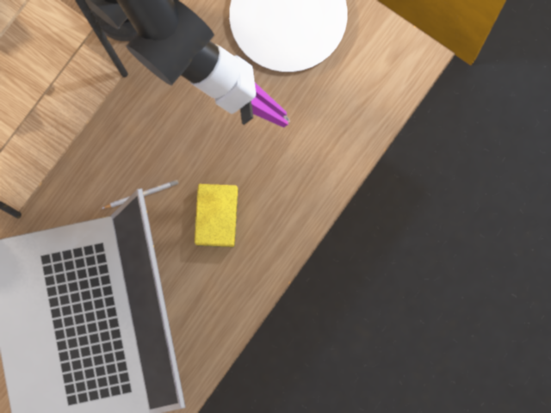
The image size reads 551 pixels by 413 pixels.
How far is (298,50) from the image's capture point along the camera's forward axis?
2235 mm

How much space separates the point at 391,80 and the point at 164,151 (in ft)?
1.375

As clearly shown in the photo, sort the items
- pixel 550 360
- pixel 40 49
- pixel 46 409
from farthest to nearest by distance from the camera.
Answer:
pixel 550 360
pixel 46 409
pixel 40 49

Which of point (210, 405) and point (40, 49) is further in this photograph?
point (210, 405)

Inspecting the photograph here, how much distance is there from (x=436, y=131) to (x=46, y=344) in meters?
1.093

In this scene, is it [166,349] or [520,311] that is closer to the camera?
[166,349]

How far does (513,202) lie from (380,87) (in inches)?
28.10

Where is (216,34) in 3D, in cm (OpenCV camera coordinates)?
(-10.5, -30.6, 225.0)

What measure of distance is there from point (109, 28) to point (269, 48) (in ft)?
0.933

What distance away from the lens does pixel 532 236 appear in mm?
2808

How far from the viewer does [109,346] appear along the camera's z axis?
2.166 metres

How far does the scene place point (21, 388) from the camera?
2.162 meters

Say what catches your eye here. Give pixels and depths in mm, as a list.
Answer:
- laptop (87,318): 2174 mm

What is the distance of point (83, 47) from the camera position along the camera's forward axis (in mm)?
2241

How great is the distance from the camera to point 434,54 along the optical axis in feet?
7.330

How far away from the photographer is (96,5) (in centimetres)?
209.3

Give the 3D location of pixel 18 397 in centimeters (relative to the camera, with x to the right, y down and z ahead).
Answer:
(-44.0, 32.7, 216.0)

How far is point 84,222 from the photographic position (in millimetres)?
2198
